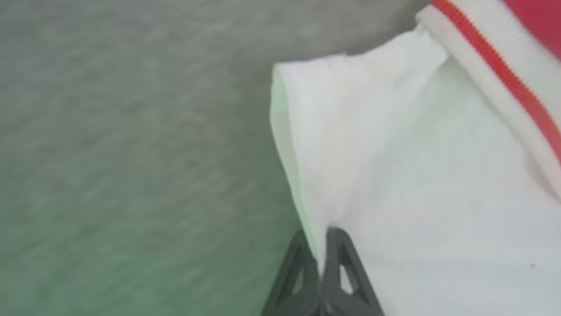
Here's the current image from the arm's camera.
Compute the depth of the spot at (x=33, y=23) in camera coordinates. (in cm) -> 10.1
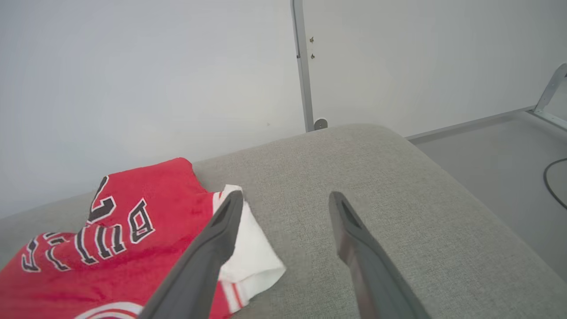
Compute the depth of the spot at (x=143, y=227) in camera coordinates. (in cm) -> 26.9
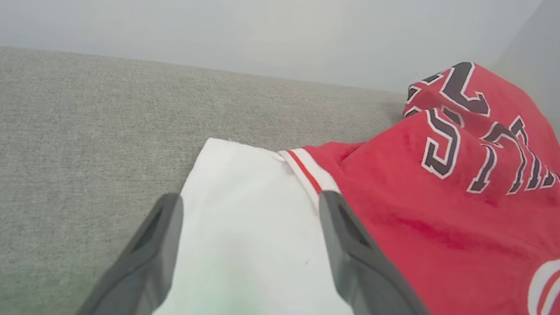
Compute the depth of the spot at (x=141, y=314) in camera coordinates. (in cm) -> 7.0
